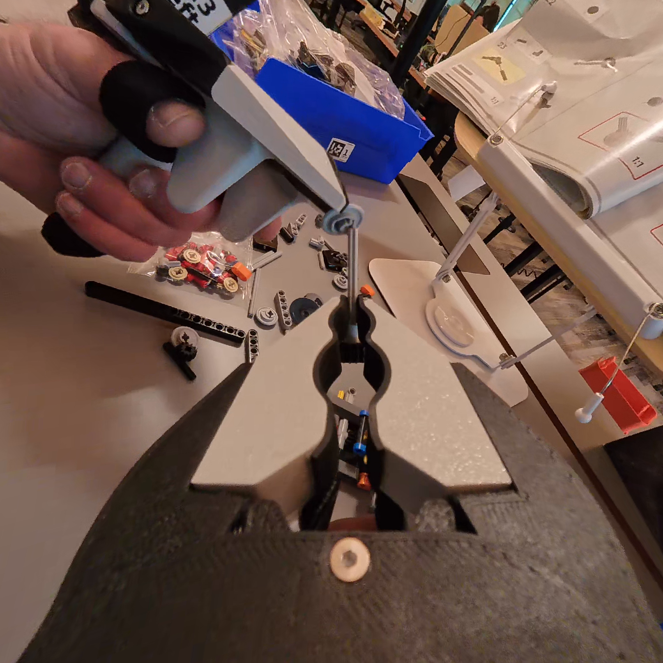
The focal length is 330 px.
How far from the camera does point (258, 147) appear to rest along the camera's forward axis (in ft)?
0.440

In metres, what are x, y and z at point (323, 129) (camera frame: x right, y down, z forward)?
(-0.006, -0.269, 0.444)

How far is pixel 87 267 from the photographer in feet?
0.786

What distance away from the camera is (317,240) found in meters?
0.376

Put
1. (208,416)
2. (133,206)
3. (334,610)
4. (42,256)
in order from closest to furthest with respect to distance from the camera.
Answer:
(334,610) < (208,416) < (133,206) < (42,256)

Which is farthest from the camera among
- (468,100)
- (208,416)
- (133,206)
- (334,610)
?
(468,100)

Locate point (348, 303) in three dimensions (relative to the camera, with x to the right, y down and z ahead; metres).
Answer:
(0.008, -0.011, 0.133)

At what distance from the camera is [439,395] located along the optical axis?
0.269 ft

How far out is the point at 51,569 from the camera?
152 mm

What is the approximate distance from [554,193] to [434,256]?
252 millimetres

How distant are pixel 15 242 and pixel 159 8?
7.18 inches

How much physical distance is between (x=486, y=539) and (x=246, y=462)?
46mm

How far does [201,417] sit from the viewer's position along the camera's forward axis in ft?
0.260

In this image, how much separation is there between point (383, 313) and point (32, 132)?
0.183 metres

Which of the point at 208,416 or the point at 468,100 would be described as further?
the point at 468,100

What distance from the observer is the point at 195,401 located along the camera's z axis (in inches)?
8.66

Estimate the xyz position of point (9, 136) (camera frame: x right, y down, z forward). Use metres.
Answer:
(-0.149, -0.091, 0.167)

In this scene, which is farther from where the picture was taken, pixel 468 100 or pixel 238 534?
pixel 468 100

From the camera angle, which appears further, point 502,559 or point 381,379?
point 381,379

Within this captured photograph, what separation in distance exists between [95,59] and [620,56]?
1.385 feet

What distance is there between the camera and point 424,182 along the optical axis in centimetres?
68.5

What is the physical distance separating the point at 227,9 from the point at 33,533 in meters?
0.283

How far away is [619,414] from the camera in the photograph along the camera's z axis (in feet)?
5.852
